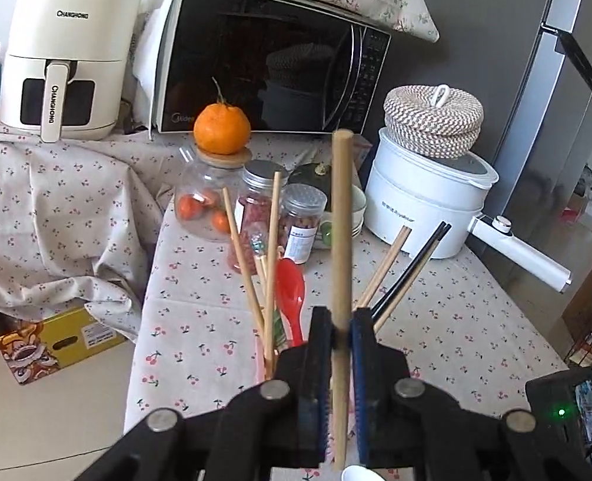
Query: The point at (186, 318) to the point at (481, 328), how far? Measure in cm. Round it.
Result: Roughly 42 cm in a straight line.
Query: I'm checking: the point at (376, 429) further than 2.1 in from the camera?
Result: Yes
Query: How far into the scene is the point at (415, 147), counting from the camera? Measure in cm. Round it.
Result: Roughly 53 cm.
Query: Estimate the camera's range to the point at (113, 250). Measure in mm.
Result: Around 574 mm.
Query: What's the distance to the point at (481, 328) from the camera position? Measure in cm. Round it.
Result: 49 cm.
